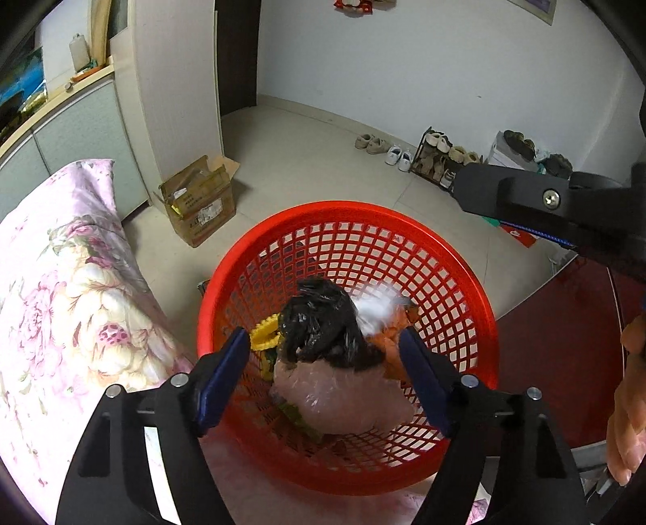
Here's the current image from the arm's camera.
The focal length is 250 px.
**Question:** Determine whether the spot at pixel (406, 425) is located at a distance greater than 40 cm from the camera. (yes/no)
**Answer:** no

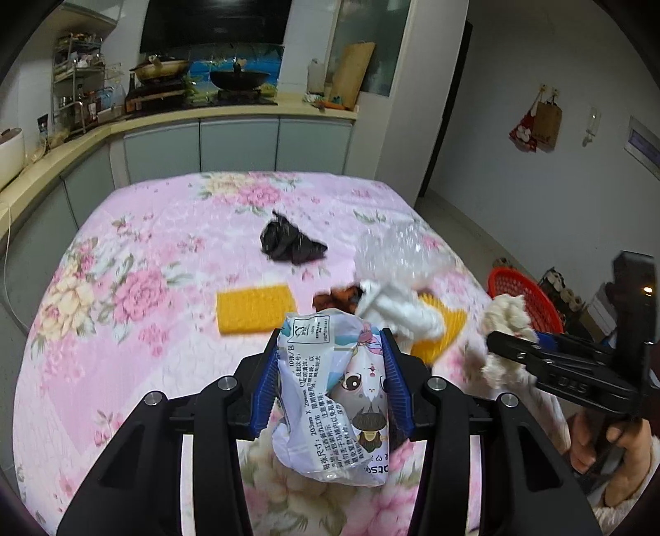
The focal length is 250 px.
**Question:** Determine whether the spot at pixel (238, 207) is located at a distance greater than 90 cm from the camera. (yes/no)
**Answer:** no

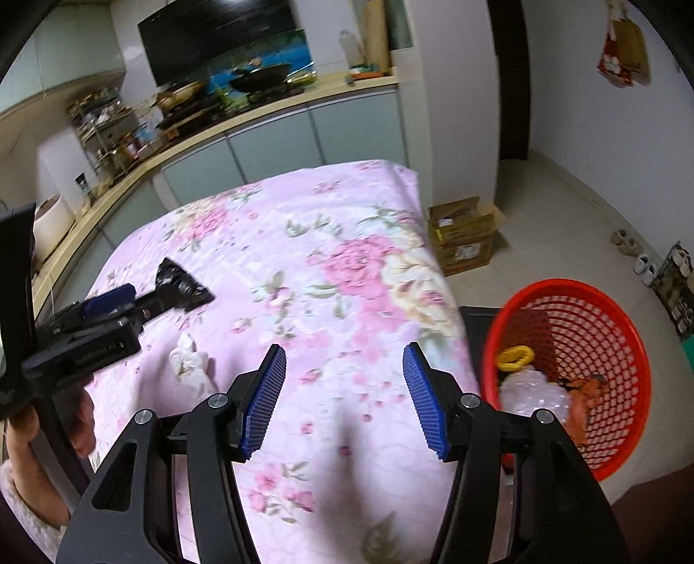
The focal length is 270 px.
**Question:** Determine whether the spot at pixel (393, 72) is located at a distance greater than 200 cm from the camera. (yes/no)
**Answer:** no

